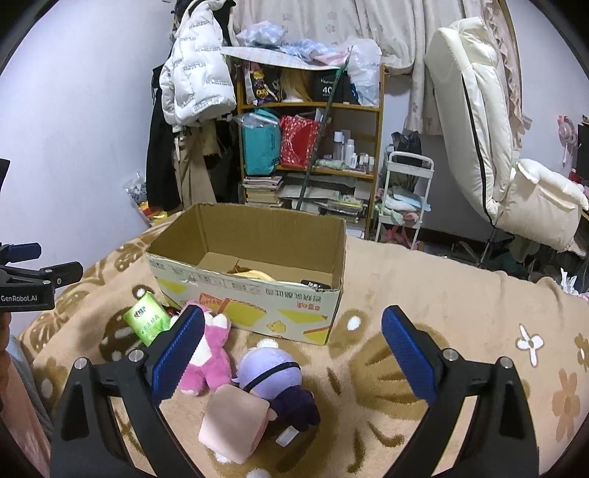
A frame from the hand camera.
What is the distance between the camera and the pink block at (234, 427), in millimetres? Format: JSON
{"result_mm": 143}
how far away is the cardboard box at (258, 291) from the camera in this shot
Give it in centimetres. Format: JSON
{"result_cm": 22.9}
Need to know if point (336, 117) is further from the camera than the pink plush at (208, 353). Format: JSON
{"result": true}
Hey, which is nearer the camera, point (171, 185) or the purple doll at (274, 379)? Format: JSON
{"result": "purple doll at (274, 379)"}
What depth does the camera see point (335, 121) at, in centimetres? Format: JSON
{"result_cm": 106.2}
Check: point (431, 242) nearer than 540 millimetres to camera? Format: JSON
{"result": false}
